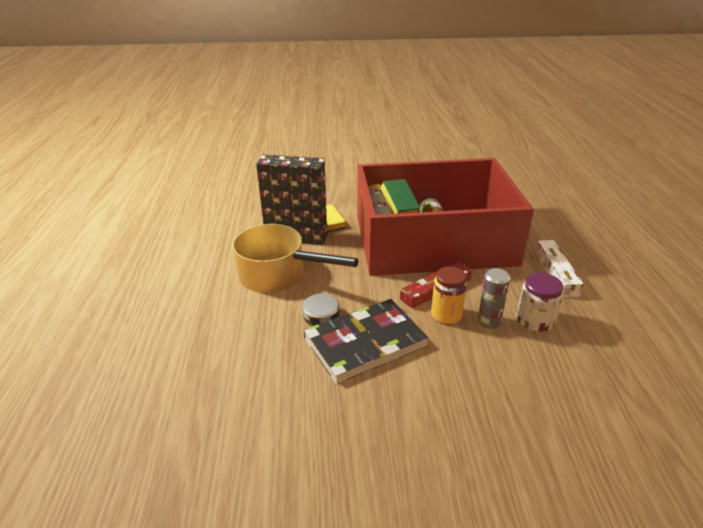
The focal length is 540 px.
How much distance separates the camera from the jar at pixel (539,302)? 1.15m
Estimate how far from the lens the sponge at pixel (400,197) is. 1.45m
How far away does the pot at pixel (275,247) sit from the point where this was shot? 1.44m
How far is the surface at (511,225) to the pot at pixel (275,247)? 0.61m
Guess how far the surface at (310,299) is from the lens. 1.24m
